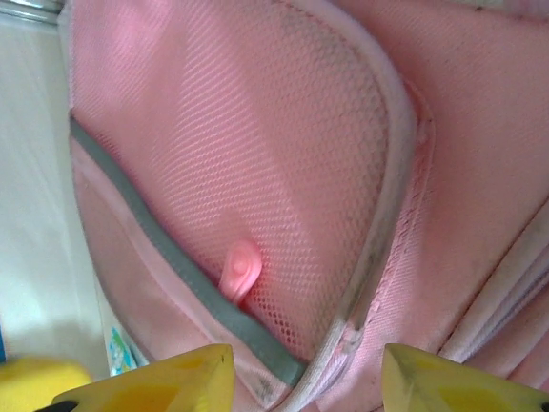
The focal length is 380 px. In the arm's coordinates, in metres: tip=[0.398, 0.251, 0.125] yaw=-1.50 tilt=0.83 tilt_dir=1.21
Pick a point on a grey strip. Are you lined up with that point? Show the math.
Grey strip: pixel (282, 364)
Where the gripper would land if it went straight down: (322, 355)
Error right in the picture ≈ -0.014 m
Error up in the picture ≈ -0.007 m
Picture right, in the arm's axes = (cos(yaw), sin(yaw)) = (cos(-1.50), sin(-1.50)) = (0.071, -0.997)
Picture up, in the arm's axes = (-sin(yaw), cos(yaw)) = (0.997, 0.071)
Move = error right × picture right + error up × picture up = -0.014 × (0.071, -0.997) + (-0.007) × (0.997, 0.071) = (-0.008, 0.013) m
Target = tip + move = (0.398, 0.251) + (-0.008, 0.013) = (0.390, 0.264) m
Distance to move = √((-0.008)² + 0.013²) = 0.015 m
Lined up (within 0.02 m)? 0.015 < 0.02, so yes
